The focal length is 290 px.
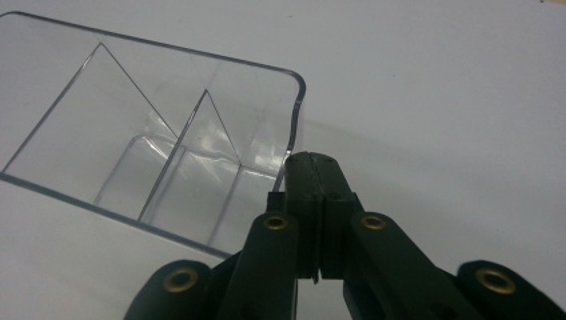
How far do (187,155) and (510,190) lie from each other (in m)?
0.21

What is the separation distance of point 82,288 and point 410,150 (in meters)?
0.22

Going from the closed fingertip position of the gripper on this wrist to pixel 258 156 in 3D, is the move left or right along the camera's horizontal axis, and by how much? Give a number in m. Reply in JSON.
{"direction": "left", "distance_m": 0.025}

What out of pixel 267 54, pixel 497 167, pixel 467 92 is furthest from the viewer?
pixel 267 54

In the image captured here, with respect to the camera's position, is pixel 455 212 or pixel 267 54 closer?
pixel 455 212

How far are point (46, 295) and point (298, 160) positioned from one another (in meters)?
0.17

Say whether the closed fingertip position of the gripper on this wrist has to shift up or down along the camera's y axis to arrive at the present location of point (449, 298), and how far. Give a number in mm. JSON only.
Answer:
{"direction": "down", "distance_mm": 17}

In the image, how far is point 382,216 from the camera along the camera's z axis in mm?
74

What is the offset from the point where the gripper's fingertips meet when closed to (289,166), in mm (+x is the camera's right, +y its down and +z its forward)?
(-7, -4, -11)

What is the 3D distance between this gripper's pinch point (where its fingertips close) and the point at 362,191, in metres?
0.08

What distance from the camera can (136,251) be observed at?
175 mm

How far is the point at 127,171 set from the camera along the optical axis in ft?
0.65

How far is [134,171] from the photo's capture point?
19.8cm

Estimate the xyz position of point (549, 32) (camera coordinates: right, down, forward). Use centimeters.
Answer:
(20.3, -9.7, 22.0)

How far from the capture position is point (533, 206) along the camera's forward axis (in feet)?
0.55

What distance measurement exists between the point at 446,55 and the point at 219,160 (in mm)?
186

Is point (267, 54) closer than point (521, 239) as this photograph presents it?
No

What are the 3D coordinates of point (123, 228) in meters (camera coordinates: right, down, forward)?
(-0.099, 0.043, 0.180)

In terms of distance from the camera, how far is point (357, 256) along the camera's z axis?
0.07 meters

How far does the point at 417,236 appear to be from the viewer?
166 millimetres

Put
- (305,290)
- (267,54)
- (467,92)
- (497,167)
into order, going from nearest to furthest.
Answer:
(305,290), (497,167), (467,92), (267,54)

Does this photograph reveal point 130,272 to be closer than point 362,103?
Yes

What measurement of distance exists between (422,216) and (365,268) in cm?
12.7

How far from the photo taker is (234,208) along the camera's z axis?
0.588ft

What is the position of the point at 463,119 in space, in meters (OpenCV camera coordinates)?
(0.122, -0.027, 0.195)

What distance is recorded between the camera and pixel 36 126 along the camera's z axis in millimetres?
222

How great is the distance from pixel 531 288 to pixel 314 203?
0.155 feet
